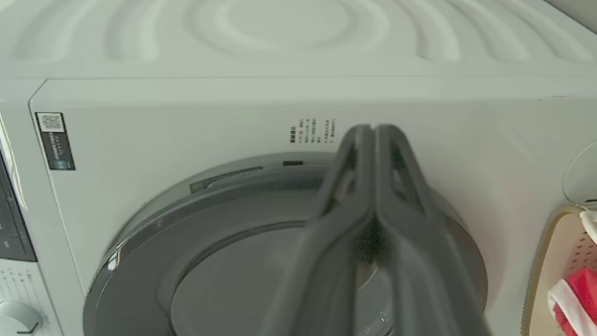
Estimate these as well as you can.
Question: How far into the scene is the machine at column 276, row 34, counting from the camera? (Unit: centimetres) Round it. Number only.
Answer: 57

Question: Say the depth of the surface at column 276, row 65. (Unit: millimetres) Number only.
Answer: 509

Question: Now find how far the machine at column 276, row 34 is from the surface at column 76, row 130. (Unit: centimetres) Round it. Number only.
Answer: 24

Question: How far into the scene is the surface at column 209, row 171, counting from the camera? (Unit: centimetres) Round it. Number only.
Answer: 50

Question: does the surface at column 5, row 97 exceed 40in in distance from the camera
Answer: No

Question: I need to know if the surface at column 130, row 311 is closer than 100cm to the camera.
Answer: Yes

